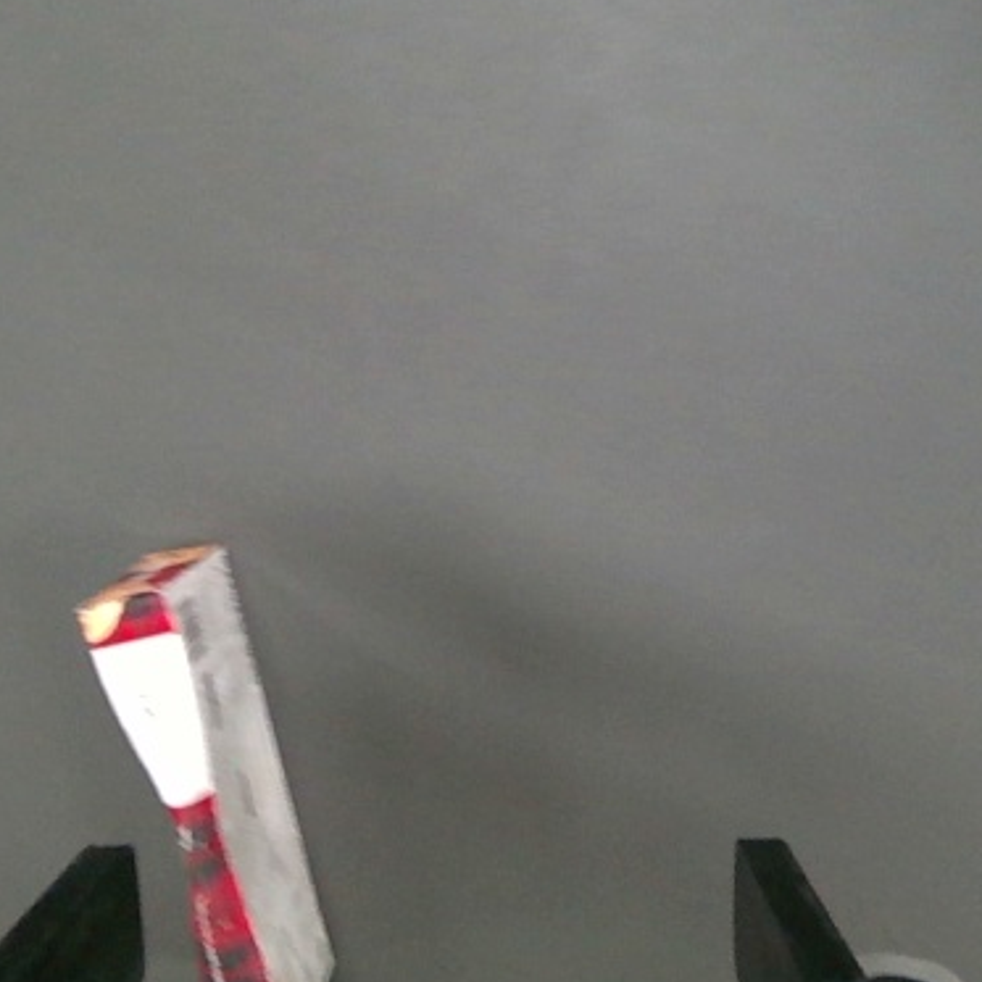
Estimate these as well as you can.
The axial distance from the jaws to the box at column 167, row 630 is 27cm.
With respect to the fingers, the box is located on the left.
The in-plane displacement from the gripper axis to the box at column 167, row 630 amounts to 13cm to the left and 4cm down.
